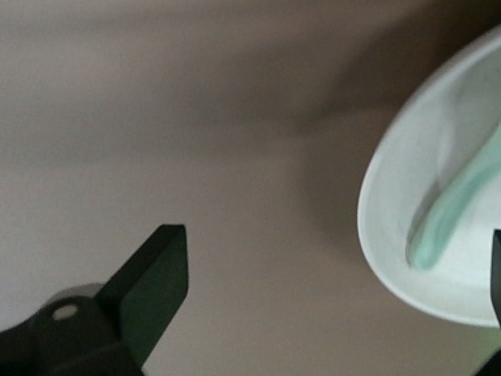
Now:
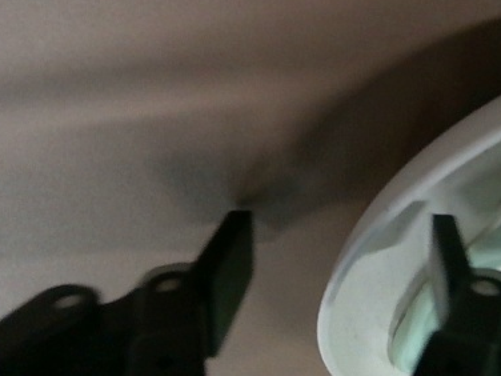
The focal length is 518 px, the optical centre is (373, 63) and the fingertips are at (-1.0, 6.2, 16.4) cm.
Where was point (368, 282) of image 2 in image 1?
[393, 182]
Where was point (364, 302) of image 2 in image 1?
[389, 205]
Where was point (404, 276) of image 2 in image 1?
[420, 188]
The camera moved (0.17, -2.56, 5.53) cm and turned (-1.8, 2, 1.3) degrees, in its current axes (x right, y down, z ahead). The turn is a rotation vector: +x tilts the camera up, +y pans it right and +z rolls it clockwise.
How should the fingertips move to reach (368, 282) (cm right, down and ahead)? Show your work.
In image 1: (393, 182)
Lens distortion: small
Without the rotation = (393, 182) rotated by (1.8, -2, -1.3) degrees = (377, 165)
Shift in y = 165 − 282 = -117 px
Pixels from centre = 165 − 63 = 102 px
Depth = (focal length × move down − pixels from centre × move ahead) ÷ shift = (518 × (-2.56) − 102 × 5.53) ÷ (-117) = (-1326.08 − 564.06) ÷ (-117) = -1890.14 ÷ (-117) = 16.2 cm
Right of the camera = (x − centre x) × depth ÷ focal length = (368 − 373) × 16.2 ÷ 518 = -0.2 cm
Down from the camera = (y − centre y) × depth ÷ focal length = (282 − 63) × 16.2 ÷ 518 = 6.8 cm
Offset = (right, down, depth) − fingertips = (-0.2, 6.8, 16.2) − (-1.0, 6.2, 16.4) = (0.8, 0.6, -0.2) cm
Would closing now pinch that exact spot? yes
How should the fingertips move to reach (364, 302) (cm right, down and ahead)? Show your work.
In image 1: (389, 205)
Lens distortion: small
Without the rotation = (389, 205) rotated by (1.8, -2, -1.3) degrees = (374, 187)
Shift in y = 187 − 302 = -115 px
Pixels from centre = 187 − 63 = 124 px
Depth = (focal length × move down − pixels from centre × move ahead) ÷ shift = (518 × (-2.56) − 124 × 5.53) ÷ (-115) = (-1326.08 − 685.72) ÷ (-115) = -2011.8 ÷ (-115) = 17.5 cm
Right of the camera = (x − centre x) × depth ÷ focal length = (364 − 373) × 17.5 ÷ 518 = -0.3 cm
Down from the camera = (y − centre y) × depth ÷ focal length = (302 − 63) × 17.5 ÷ 518 = 8.1 cm
Offset = (right, down, depth) − fingertips = (-0.3, 8.1, 17.5) − (-1.0, 6.2, 16.4) = (0.7, 1.9, 1.1) cm
Would closing now pinch that exact spot? no
